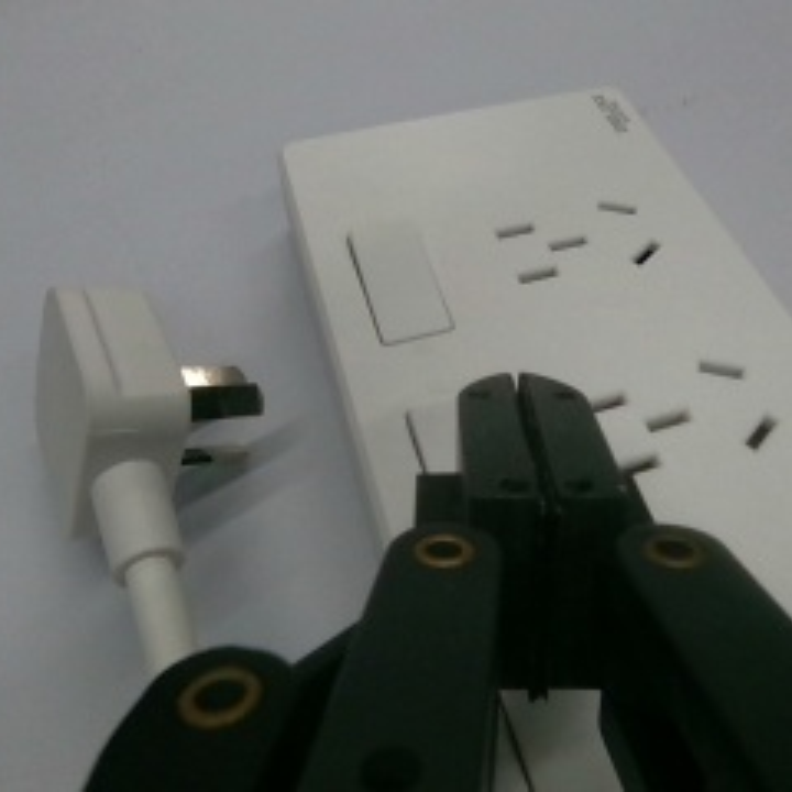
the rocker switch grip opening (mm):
14
